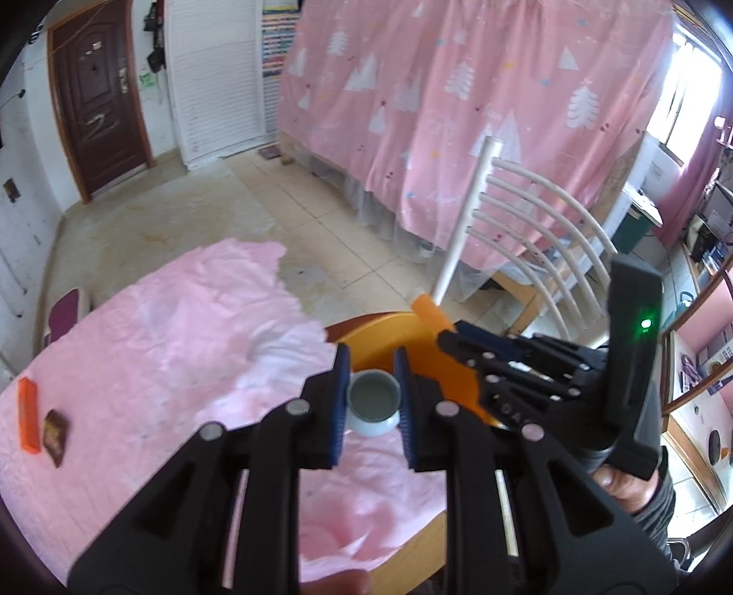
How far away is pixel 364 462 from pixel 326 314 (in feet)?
3.346

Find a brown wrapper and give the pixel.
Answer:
[56, 436]

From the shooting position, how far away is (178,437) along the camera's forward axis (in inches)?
6.20

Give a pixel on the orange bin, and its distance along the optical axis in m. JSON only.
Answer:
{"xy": [380, 338], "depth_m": 0.417}

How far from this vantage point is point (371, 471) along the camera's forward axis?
0.533ft

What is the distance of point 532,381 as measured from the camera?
137mm

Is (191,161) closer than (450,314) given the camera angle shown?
No

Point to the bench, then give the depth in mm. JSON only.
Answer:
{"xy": [183, 347], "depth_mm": 209}

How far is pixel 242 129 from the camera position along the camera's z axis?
6.601ft

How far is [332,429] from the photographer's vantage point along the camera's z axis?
74 millimetres

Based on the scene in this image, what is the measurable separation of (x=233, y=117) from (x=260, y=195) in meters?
0.981

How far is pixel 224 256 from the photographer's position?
11.17 inches

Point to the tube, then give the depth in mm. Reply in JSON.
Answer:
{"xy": [428, 311], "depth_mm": 223}

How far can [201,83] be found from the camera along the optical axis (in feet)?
4.778

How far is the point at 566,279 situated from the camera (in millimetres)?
816

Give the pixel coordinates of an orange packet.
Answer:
(29, 420)

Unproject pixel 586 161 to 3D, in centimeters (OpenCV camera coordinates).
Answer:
(68.2, -40.3, 63.1)

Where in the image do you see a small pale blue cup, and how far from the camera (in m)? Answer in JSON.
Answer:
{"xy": [374, 403], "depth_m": 0.102}

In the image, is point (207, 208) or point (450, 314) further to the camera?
point (207, 208)

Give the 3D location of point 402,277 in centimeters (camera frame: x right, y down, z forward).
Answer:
(15.3, -5.4, 134.1)

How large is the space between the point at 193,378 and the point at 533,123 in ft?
3.731

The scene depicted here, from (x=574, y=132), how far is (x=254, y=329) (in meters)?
1.053

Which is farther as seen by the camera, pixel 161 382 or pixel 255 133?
pixel 255 133
